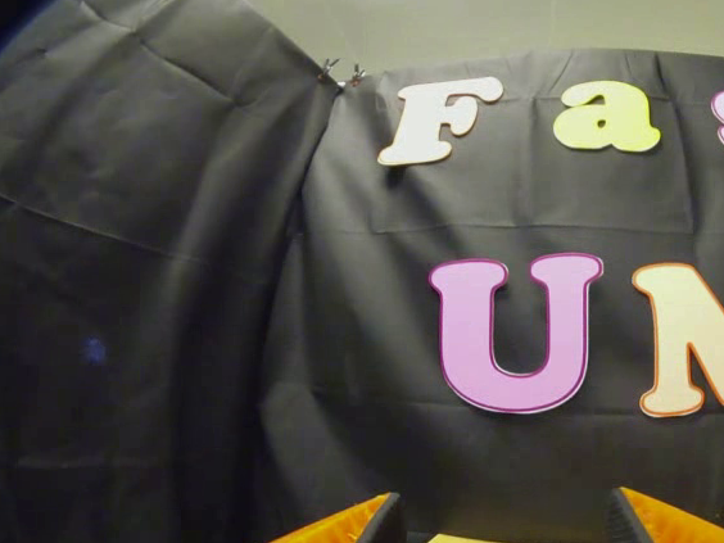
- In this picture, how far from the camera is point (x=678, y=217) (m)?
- 0.599 m
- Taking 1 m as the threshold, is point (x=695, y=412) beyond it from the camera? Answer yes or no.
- No
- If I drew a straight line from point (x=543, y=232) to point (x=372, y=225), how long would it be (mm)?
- 359 mm
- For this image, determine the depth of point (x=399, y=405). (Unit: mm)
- 739 mm
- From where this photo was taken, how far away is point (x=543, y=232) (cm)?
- 70.8 cm
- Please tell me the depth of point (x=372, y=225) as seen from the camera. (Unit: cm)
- 88.4 cm
